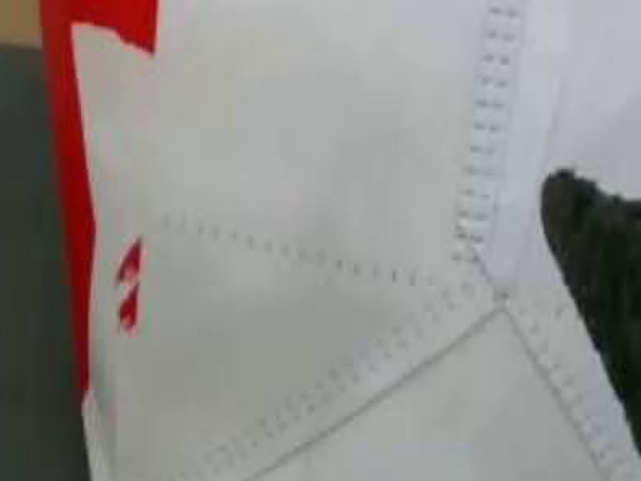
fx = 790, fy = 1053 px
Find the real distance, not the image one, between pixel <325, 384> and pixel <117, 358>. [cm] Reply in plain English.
Estimated: 6.2 cm.
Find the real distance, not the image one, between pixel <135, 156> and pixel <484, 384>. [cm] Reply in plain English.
Estimated: 10.7 cm.
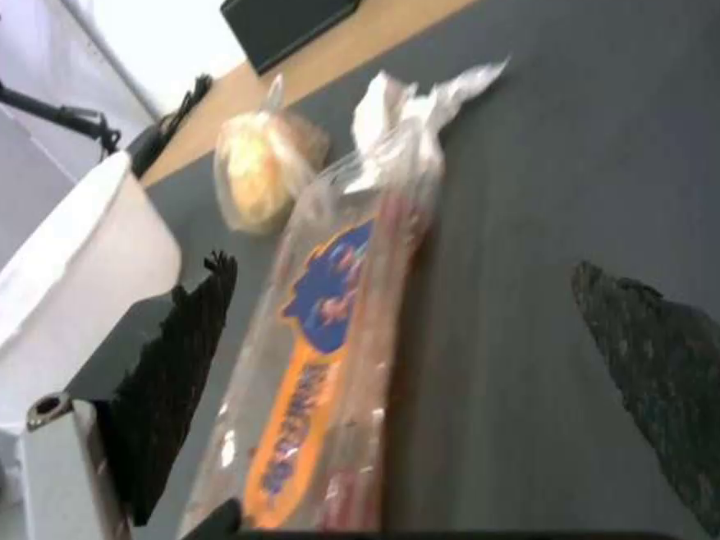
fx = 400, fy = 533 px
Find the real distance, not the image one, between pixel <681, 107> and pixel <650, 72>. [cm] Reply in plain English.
Estimated: 3.1 cm.
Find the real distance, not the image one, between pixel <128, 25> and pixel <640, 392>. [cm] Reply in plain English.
Estimated: 103.3 cm.
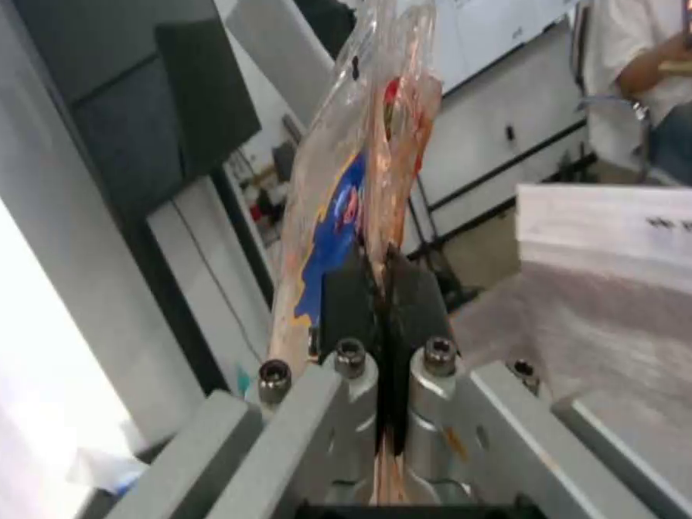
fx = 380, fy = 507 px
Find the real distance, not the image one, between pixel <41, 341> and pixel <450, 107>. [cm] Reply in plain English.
Estimated: 276.2 cm.
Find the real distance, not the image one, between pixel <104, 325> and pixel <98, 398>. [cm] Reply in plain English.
Estimated: 10.7 cm.
